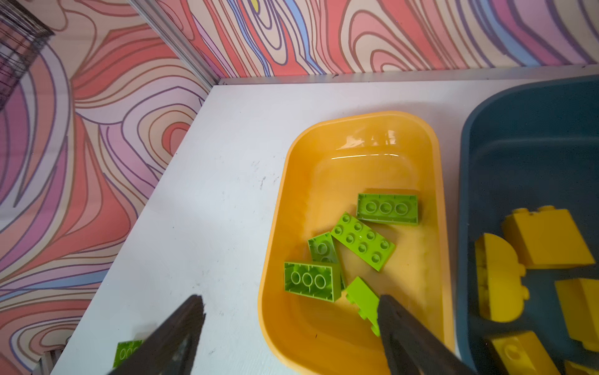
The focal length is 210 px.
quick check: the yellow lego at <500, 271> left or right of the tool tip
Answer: Right
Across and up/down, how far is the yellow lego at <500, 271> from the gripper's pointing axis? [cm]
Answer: Right 17.3 cm, down 4.5 cm
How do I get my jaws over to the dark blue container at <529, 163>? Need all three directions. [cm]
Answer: Right 24.4 cm, up 1.3 cm, forward 13.3 cm
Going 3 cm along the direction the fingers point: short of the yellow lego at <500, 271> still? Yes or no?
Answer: Yes
